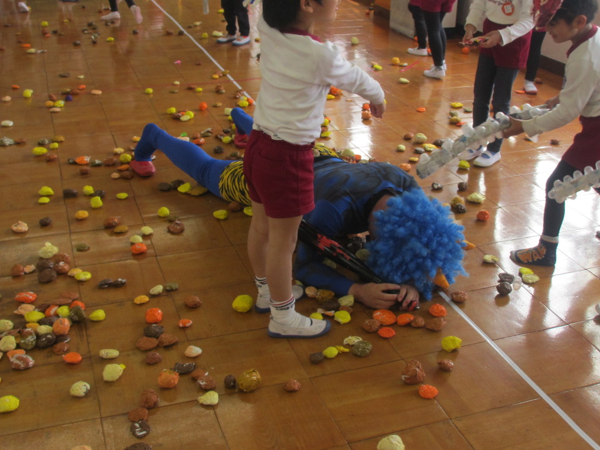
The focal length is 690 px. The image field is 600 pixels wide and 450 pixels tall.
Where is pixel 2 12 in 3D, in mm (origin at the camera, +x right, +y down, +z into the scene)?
(-3459, -2471, 7938)

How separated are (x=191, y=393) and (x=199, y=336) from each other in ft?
1.00

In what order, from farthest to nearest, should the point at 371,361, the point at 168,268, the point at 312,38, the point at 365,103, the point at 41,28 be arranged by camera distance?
1. the point at 41,28
2. the point at 365,103
3. the point at 168,268
4. the point at 371,361
5. the point at 312,38

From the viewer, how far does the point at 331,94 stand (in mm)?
5195

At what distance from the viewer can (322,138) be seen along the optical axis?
4.32 meters

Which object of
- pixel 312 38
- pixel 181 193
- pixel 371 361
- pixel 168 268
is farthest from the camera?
pixel 181 193

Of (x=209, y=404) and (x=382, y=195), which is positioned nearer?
(x=209, y=404)

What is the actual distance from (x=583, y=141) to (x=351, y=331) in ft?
4.19

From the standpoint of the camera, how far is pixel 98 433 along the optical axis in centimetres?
213

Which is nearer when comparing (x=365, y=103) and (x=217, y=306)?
(x=217, y=306)

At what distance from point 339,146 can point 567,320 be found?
6.49ft

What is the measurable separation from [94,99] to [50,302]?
272 centimetres

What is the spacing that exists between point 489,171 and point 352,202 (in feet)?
5.08

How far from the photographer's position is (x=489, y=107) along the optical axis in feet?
14.6

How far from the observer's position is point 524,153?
14.1 feet

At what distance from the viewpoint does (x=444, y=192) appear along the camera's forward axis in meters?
3.75

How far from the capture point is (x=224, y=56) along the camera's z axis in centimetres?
627

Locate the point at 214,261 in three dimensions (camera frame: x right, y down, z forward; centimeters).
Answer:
(-38, 16, 306)

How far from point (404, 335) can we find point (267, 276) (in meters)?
0.58

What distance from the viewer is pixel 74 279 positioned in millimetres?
2911

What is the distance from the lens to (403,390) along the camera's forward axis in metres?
2.34

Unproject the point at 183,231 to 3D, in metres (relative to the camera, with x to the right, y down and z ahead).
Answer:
(-0.56, 0.03, 3.29)

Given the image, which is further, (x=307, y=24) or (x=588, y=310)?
(x=588, y=310)
